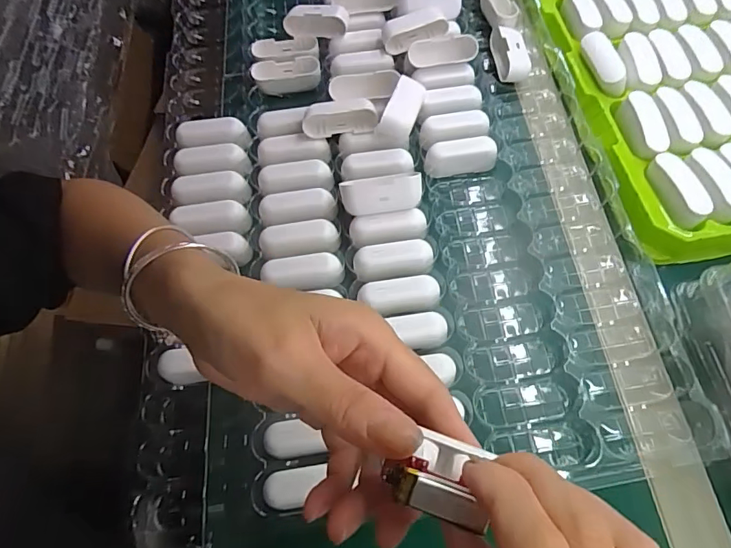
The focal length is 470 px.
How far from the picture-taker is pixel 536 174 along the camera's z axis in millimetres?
410

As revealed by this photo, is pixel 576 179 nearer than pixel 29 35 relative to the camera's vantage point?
Yes

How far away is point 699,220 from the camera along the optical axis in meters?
0.35

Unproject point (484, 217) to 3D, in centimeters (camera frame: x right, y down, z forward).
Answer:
(10.5, -5.0, 40.0)

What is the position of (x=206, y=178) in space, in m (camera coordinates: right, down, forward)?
(-0.137, -0.084, 0.412)

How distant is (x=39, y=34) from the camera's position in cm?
74.4

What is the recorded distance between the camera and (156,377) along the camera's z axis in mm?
347

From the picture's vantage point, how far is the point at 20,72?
689mm

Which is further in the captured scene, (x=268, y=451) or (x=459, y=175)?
(x=459, y=175)

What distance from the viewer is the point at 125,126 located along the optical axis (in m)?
0.91

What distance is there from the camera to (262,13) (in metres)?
0.53

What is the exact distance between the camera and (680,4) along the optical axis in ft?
1.45

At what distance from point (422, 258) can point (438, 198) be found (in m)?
0.07

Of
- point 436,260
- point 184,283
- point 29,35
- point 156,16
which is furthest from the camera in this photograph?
point 156,16

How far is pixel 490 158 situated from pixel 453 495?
30.5 cm

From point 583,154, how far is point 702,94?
0.13 metres

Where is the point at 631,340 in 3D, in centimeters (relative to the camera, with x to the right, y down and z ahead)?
(20.1, 5.0, 34.2)

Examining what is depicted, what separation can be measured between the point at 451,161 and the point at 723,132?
23.6 cm

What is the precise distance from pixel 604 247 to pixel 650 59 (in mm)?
203

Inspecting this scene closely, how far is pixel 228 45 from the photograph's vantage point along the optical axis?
50.8cm

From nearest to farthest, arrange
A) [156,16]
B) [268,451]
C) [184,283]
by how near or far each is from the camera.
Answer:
1. [184,283]
2. [268,451]
3. [156,16]

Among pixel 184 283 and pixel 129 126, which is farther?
pixel 129 126

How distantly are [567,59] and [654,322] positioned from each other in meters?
0.27
